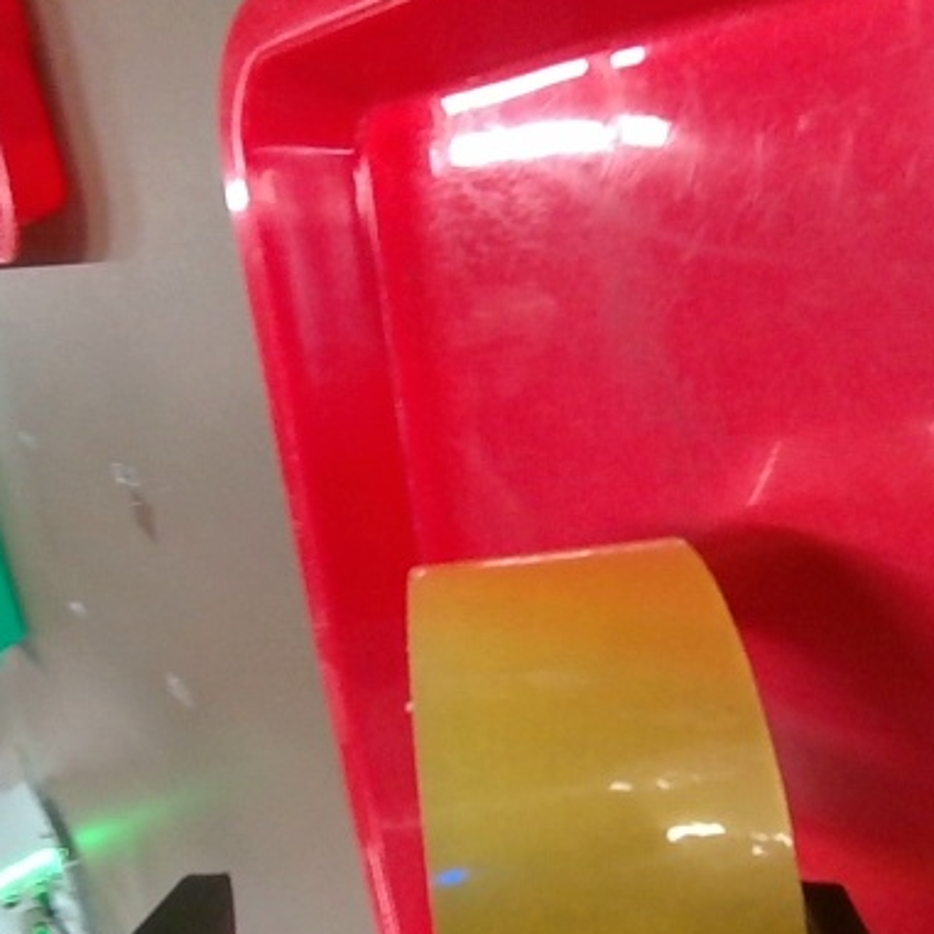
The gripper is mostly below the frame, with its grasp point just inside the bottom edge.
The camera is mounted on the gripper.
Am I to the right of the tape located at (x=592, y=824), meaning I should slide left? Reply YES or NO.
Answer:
NO.
